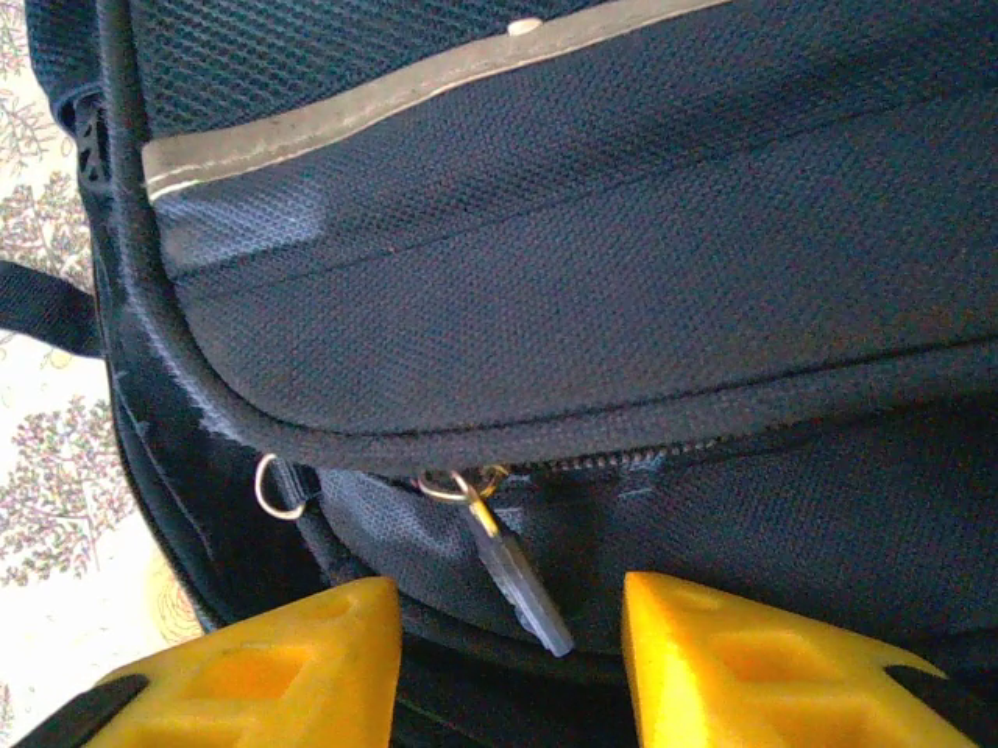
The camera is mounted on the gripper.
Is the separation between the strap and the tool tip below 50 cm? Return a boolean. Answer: true
